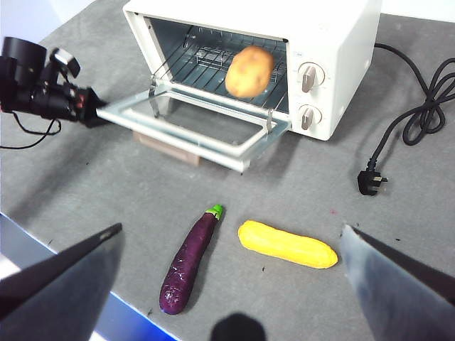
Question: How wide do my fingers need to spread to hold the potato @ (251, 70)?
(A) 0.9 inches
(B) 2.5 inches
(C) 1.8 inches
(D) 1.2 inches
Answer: B

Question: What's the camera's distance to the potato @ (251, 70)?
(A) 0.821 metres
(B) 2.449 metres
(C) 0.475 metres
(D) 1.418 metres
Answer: C

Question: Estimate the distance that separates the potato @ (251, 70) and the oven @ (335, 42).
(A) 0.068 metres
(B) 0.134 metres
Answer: B

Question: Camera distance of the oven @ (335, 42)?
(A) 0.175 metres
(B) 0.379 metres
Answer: B

